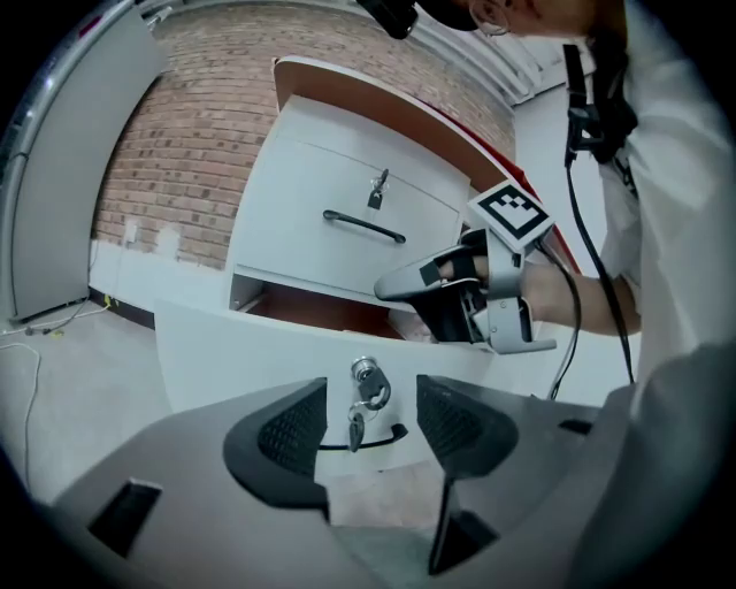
How far is the surface at (336, 167) to the surface at (393, 230)? No need to be exact. Reply in plain English.
=> Going straight from the surface at (336, 167) to the surface at (393, 230) covers 113 mm.
Find the depth of the surface at (393, 230). No need to be exact. Reply in plain English.
=> The surface at (393, 230) lies at roughly 233 mm from the camera.
For the log: distance between the surface at (513, 200) and the surface at (244, 199)? No need to be exact. Reply in plain English.
=> The distance from the surface at (513, 200) to the surface at (244, 199) is 284 mm.
In this picture, how far from the camera is the surface at (244, 199)? No need to be exact. Reply in plain English.
=> Along the camera's viewing axis, the surface at (244, 199) is 165 mm out.
Work out how far the surface at (320, 153) is from the camera's viewpoint. No need to be exact. Reply in plain English.
=> Relative to the camera, the surface at (320, 153) sits at a depth of 181 mm.
